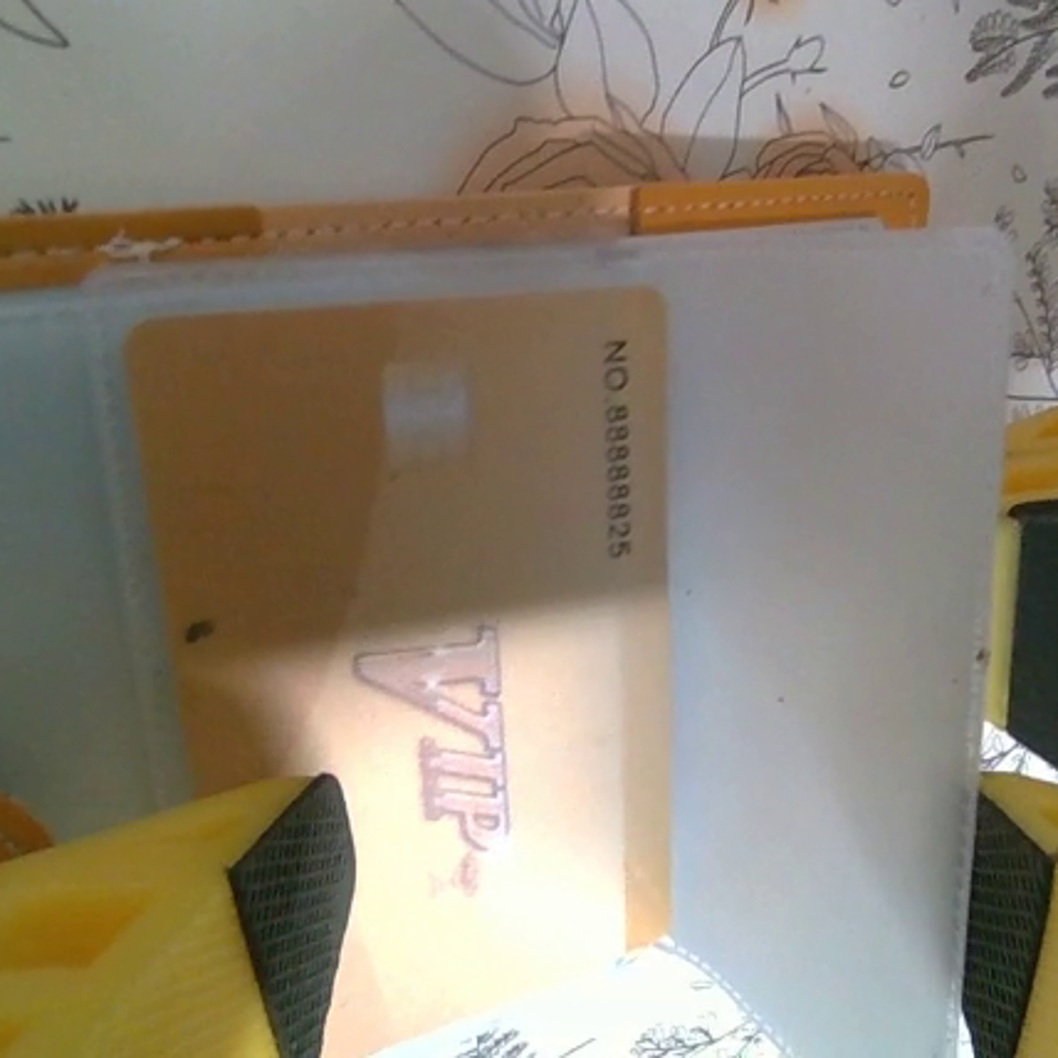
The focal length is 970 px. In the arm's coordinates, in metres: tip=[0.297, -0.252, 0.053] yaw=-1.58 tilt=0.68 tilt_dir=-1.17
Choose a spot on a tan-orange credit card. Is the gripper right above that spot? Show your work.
Tan-orange credit card: pixel (394, 562)
Spot straight below the gripper: (510, 721)
Offset right in the image ~ -0.012 m
Offset up in the image ~ 0.022 m
Image right, in the arm's axes = (cos(yaw), sin(yaw)) = (cos(-1.58), sin(-1.58)) = (-0.009, -1.000)
Image up, in the arm's axes = (-sin(yaw), cos(yaw)) = (1.000, -0.009)
Move = offset right * image right + offset up * image up = -0.012 * (-0.009, -1.000) + 0.022 * (1.000, -0.009) = (0.022, 0.012) m
Goal = tip + move = (0.297, -0.252) + (0.022, 0.012) = (0.319, -0.240) m
Length of the move = sqrt(0.022**2 + 0.012**2) = 0.025 m
Lined up (within 0.02 m)? 0.025 >= 0.02, so no
